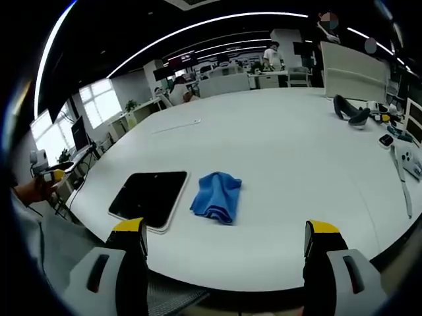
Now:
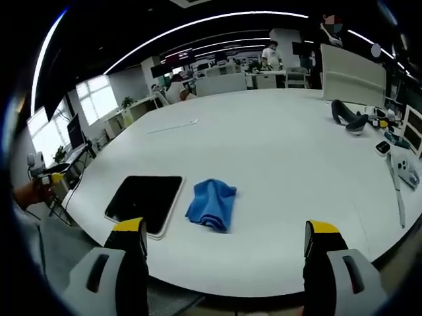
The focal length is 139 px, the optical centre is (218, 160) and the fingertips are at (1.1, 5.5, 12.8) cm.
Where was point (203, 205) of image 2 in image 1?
[208, 198]
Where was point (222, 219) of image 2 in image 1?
[228, 210]
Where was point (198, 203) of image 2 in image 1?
[202, 196]
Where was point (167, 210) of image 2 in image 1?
[172, 204]
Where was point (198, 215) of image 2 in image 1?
[203, 208]
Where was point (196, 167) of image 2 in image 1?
[201, 163]
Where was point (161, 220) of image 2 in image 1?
[165, 215]
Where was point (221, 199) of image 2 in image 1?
[226, 191]
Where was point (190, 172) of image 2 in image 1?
[195, 167]
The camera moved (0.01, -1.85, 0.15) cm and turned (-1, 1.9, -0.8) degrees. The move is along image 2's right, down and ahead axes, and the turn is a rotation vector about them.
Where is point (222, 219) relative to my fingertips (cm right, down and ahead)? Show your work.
Same point in image 1: (228, 210)
Lens distortion: too large to triangulate
Estimated depth ≈ 20.6 cm
Right of the camera ≈ 0.7 cm
Down from the camera ≈ 9.4 cm
From the fingertips = (right, down, depth) - fingertips = (0.7, 9.4, 20.6) - (1.1, 5.5, 12.8) = (-0.4, 3.9, 7.8) cm
Between the fingers? no
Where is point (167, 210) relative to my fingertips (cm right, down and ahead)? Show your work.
Same point in image 1: (172, 204)
Lens distortion: small
With the camera's turn undone = (172, 204) rotated by (1, -1.9, 0.8) degrees = (166, 201)
Disparity in y = 201 - 210 = -9 px, too small to triangulate
Estimated depth ≈ 25.1 cm
Right of the camera ≈ -10.1 cm
Down from the camera ≈ 10.0 cm
From the fingertips = (right, down, depth) - fingertips = (-10.1, 10.0, 25.1) - (1.1, 5.5, 12.8) = (-11.2, 4.5, 12.3) cm
Between the fingers? no
